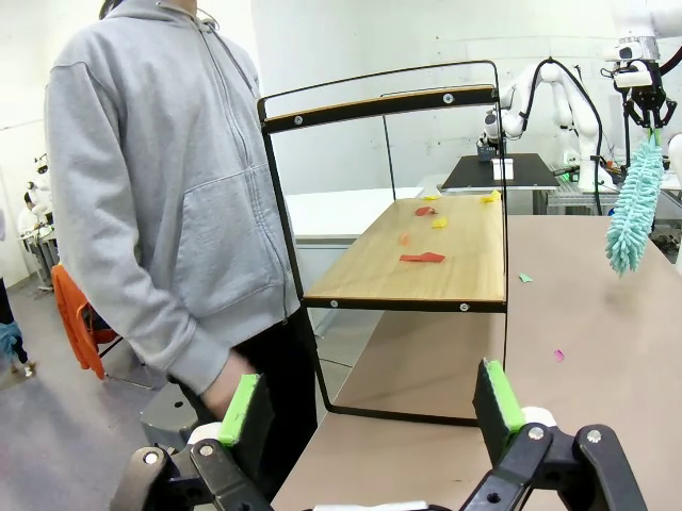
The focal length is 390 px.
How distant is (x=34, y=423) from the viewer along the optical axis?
5.077 ft

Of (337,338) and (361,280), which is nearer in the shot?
(361,280)

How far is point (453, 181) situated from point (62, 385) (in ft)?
8.704

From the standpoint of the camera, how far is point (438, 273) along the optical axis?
1.278 ft

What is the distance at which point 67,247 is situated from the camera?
1.295 ft

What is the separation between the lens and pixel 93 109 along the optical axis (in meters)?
0.381

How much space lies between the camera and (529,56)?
2.867m

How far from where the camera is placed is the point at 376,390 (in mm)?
473

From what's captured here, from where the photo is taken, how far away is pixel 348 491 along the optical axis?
1.092ft

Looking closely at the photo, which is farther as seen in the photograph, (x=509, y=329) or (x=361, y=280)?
(x=509, y=329)

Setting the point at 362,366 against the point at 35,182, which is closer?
the point at 362,366

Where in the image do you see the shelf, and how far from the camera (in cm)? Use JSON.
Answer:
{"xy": [448, 272], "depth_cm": 38.9}

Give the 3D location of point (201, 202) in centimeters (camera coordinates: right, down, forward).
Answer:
(-19.8, -8.3, 52.0)

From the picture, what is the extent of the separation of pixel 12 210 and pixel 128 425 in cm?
420.5

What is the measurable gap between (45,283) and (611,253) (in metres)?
4.926

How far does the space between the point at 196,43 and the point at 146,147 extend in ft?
0.701

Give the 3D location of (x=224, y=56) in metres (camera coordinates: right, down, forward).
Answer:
(-0.202, -0.352, 0.580)

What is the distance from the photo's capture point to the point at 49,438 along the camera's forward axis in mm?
1445
